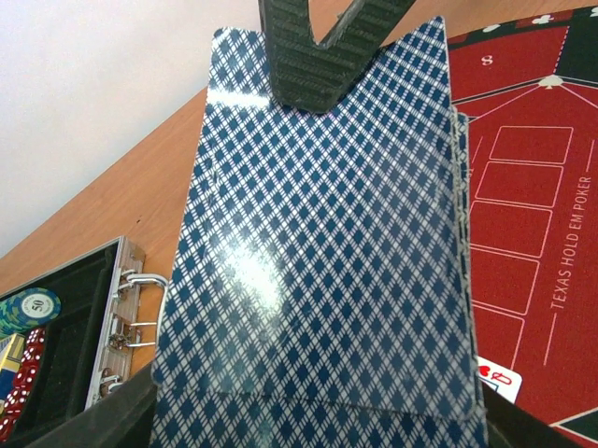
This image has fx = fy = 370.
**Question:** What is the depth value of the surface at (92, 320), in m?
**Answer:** ~0.280 metres

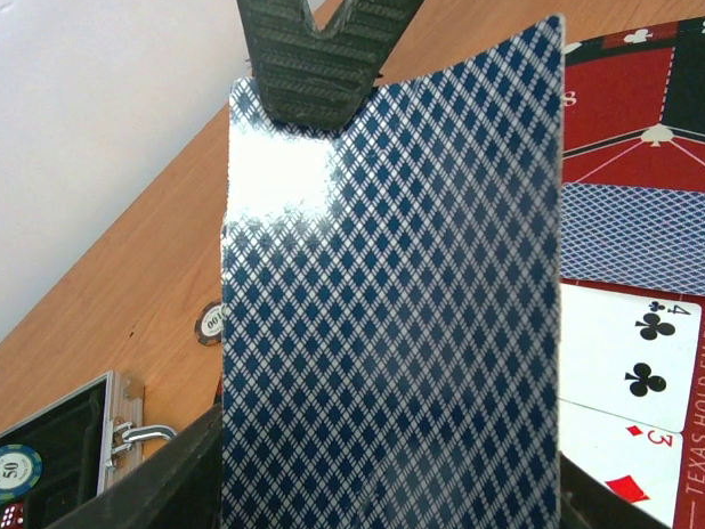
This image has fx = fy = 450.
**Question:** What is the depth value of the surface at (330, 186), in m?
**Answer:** ~0.074 metres

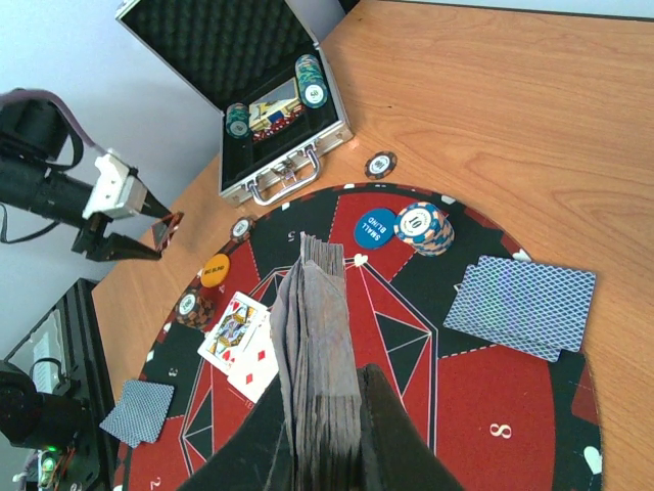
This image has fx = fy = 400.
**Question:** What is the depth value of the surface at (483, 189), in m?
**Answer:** ~0.383 metres

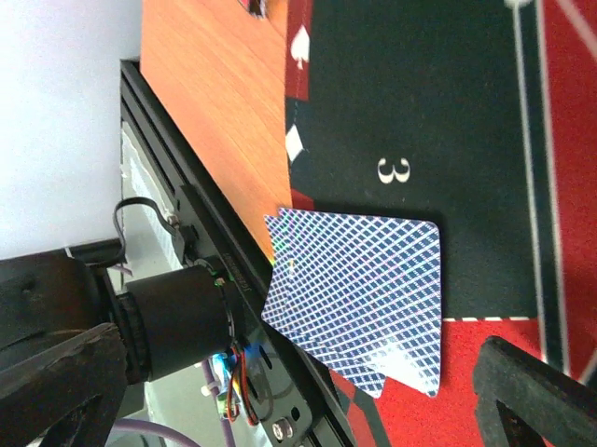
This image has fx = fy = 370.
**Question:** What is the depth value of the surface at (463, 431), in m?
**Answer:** ~0.123 metres

